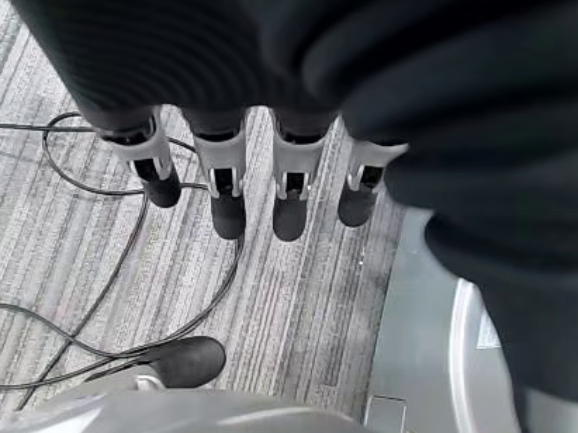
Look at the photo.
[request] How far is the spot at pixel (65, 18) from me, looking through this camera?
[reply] About 0.066 m.
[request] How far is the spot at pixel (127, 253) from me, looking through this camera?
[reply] About 0.550 m.
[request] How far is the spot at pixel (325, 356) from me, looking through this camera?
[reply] About 0.574 m.
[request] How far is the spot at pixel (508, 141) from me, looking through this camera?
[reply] About 0.052 m.
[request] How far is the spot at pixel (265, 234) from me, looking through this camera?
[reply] About 0.607 m.
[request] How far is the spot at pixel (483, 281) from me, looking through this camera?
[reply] About 0.067 m.
